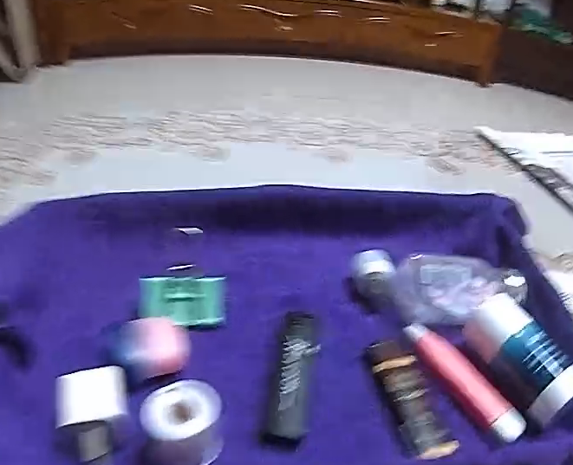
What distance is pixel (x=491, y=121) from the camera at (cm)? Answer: 184.8 centimeters
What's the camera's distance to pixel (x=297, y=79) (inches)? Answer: 73.9 inches
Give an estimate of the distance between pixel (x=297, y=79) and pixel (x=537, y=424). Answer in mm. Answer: 1754 millimeters
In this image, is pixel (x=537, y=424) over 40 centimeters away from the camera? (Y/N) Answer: N
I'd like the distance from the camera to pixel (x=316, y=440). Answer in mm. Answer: 239 millimeters
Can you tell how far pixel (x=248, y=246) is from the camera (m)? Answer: 0.352 meters
